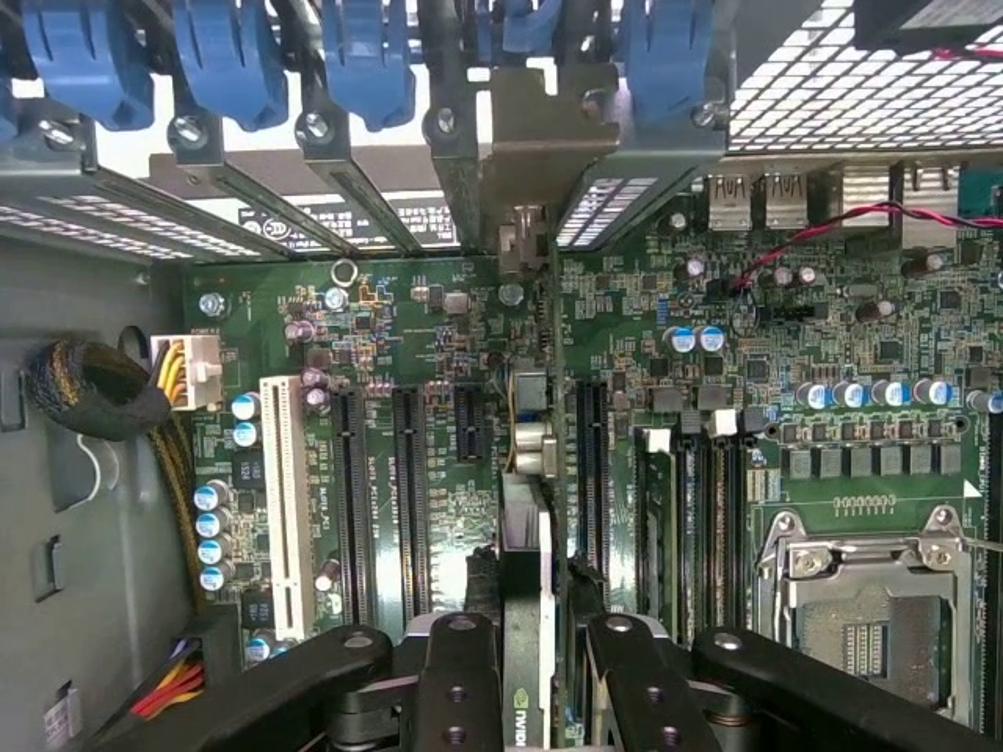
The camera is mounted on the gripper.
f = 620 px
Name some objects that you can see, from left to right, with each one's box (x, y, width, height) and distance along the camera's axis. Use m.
1. blue plastic latch: [22, 0, 132, 130]; 0.083 m
2. blue plastic latch: [174, 0, 114, 132]; 0.082 m
3. cylindrical capacitor: [193, 479, 39, 33]; 0.203 m
4. cylindrical capacitor: [194, 508, 38, 31]; 0.203 m
5. cylindrical capacitor: [197, 533, 35, 33]; 0.203 m
6. cylindrical capacitor: [199, 561, 36, 31]; 0.204 m
7. cylindrical capacitor: [230, 392, 30, 29]; 0.202 m
8. white PCI slot: [259, 376, 58, 265]; 0.198 m
9. cylindrical capacitor: [284, 321, 31, 24]; 0.202 m
10. blue plastic latch: [323, 0, 92, 132]; 0.085 m
11. black PCIe slot: [331, 390, 45, 234]; 0.209 m
12. black PCIe slot: [392, 387, 39, 237]; 0.208 m
13. blue plastic latch: [617, 0, 96, 124]; 0.084 m
14. cylindrical capacitor: [663, 326, 33, 28]; 0.207 m
15. cylindrical capacitor: [795, 382, 32, 28]; 0.206 m
16. cylindrical capacitor: [834, 381, 31, 28]; 0.205 m
17. cylindrical capacitor: [856, 299, 40, 24]; 0.200 m
18. cylindrical capacitor: [871, 379, 35, 28]; 0.206 m
19. cylindrical capacitor: [912, 379, 41, 27]; 0.206 m

